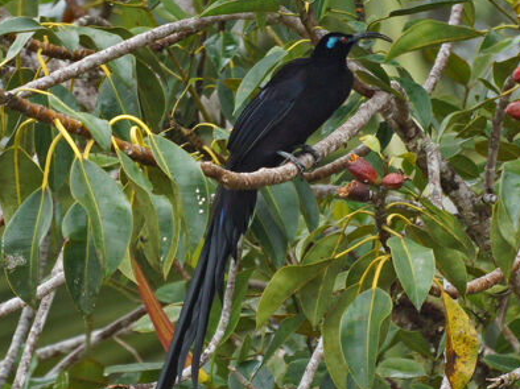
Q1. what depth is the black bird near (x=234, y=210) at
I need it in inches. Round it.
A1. approx. 99 inches

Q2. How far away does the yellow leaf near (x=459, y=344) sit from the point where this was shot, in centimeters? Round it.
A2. approx. 220 centimeters

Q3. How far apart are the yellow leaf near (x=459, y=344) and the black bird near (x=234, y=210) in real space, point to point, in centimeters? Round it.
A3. approx. 48 centimeters

